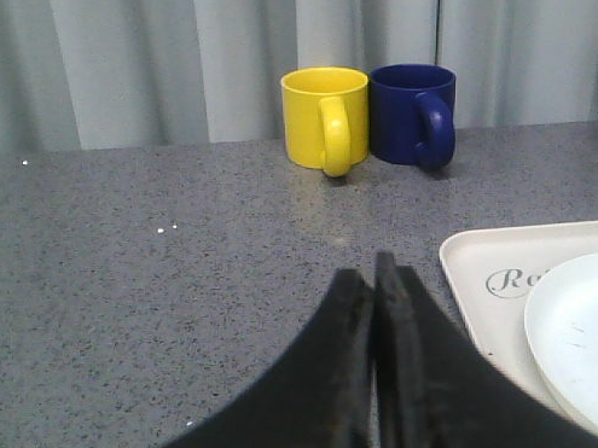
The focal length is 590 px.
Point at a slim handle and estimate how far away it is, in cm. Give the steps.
Position in the image: (337, 163)
Endpoints: (333, 96), (337, 175)
Apparent size = √((337 − 333)² + (175 − 96)²) = 79 px
Actual size ≈ 7.4 cm
Depth = focal length × actual size / apparent size = 590 × 7.4 / 79 = 55.3 cm
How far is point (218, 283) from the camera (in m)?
0.427
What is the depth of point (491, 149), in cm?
63.3
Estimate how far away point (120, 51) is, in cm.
61.7
